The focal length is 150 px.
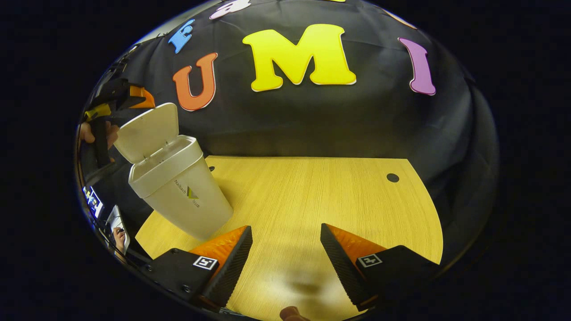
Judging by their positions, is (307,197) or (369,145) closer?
(307,197)

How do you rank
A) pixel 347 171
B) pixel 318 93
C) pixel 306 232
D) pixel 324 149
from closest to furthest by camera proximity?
pixel 306 232 < pixel 318 93 < pixel 347 171 < pixel 324 149

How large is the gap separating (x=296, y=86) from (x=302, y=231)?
0.51 m

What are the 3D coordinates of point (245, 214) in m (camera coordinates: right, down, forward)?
(-0.130, 0.178, 0.418)

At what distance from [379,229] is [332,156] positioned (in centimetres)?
39.4

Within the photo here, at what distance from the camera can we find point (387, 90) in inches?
13.01

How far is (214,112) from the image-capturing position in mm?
544

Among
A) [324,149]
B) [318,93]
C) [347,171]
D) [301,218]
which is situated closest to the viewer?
[301,218]

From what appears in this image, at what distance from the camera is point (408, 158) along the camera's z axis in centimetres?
48.2

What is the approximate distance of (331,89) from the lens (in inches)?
15.57

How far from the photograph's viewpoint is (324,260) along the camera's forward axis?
0.26m

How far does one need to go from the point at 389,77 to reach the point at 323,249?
62.4cm

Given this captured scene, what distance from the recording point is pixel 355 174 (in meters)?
0.50

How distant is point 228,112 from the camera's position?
1.761ft

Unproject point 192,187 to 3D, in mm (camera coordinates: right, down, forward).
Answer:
(-219, 60, 282)

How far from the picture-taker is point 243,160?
704 mm

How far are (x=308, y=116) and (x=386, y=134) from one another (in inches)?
12.60

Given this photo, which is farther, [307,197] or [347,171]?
[347,171]

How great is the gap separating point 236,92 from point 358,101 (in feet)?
1.49

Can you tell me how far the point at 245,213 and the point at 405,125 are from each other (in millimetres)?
686

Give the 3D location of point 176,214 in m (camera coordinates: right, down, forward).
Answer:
(-0.266, 0.136, 0.252)

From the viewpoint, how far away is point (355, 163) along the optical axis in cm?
55.7

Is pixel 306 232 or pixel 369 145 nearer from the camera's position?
pixel 306 232
